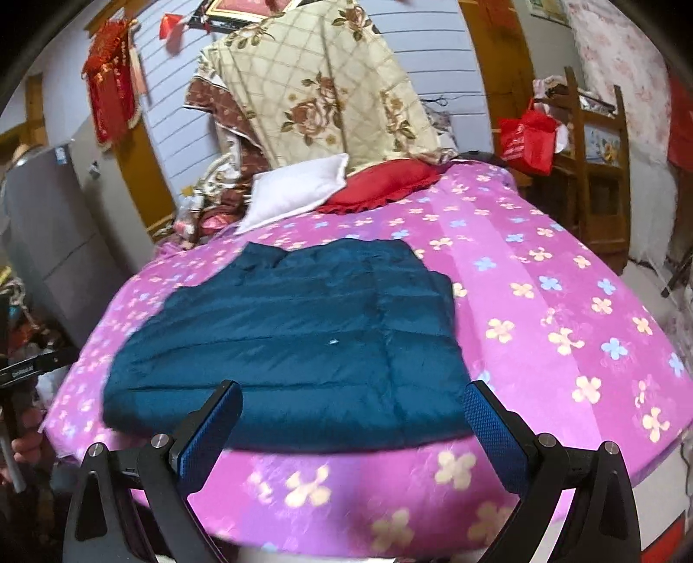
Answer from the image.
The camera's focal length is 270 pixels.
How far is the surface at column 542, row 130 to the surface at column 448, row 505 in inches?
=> 50.0
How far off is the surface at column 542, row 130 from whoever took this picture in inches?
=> 27.4
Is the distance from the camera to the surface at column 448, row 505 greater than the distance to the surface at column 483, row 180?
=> no
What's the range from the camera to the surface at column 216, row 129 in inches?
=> 38.8
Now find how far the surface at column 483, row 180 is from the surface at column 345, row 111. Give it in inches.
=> 26.0
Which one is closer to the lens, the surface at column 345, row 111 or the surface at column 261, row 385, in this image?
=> surface at column 261, row 385
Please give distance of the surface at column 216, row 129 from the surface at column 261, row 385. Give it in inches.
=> 53.1
